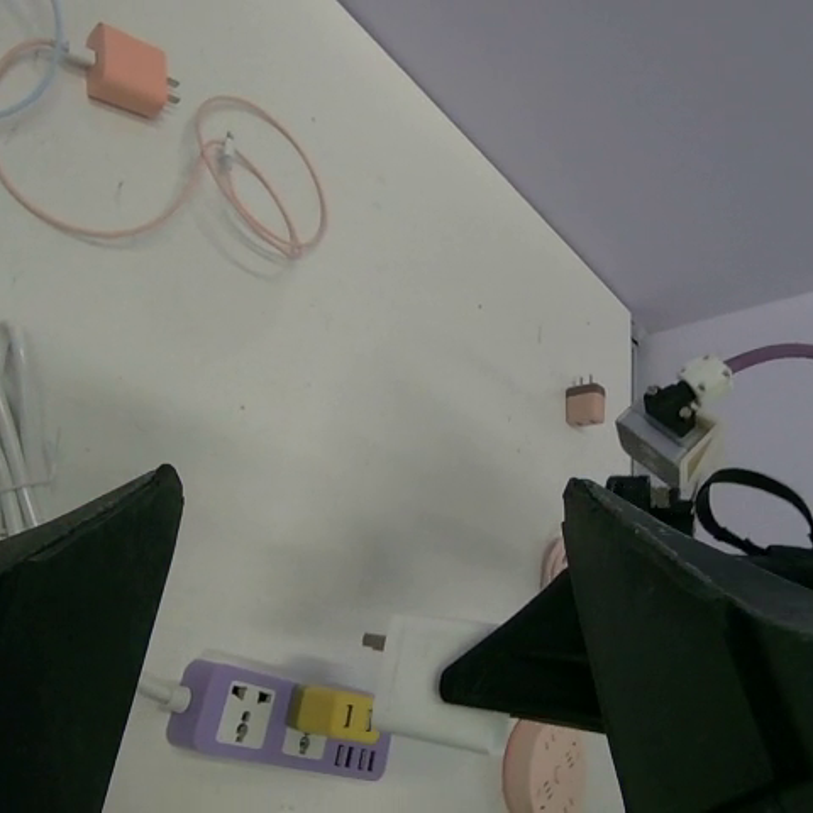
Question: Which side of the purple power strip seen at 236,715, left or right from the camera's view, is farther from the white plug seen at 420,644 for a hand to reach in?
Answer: left

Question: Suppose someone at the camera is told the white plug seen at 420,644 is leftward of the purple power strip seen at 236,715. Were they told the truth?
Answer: no

